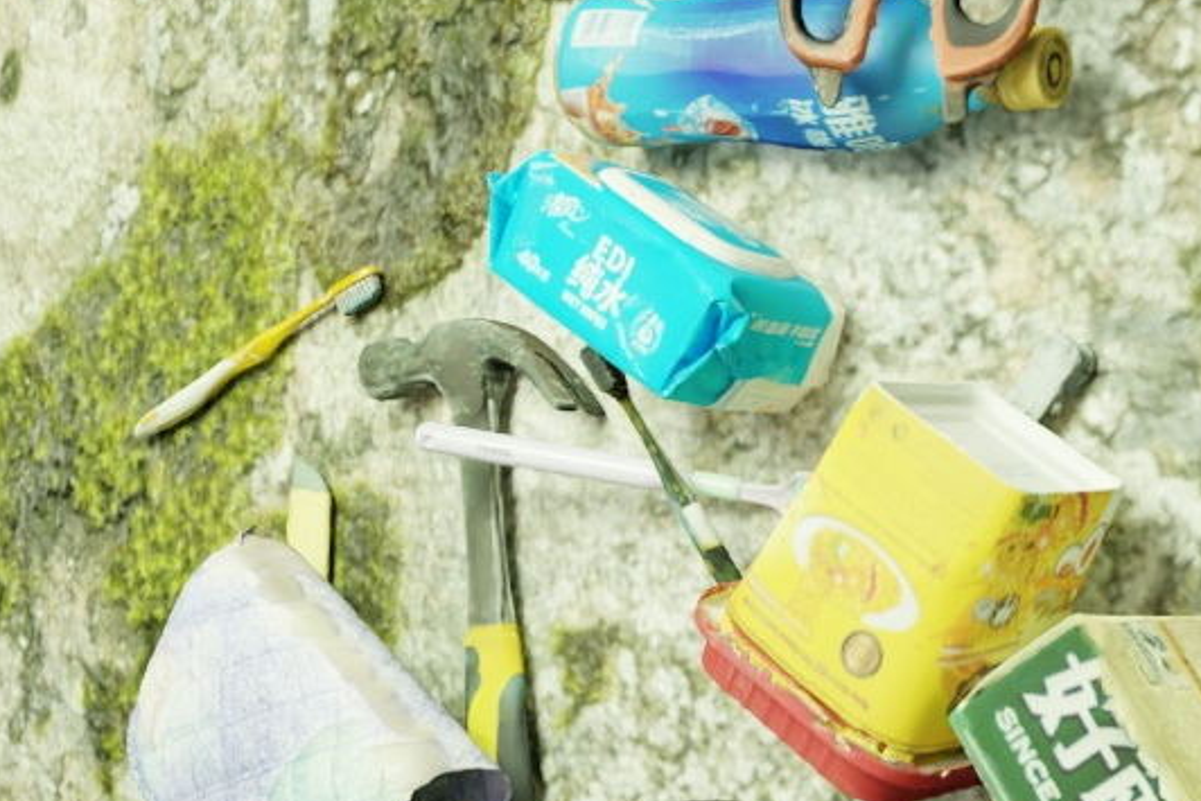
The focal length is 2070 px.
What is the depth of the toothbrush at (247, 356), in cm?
103.8
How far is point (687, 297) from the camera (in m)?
0.801
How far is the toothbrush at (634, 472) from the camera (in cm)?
86.3
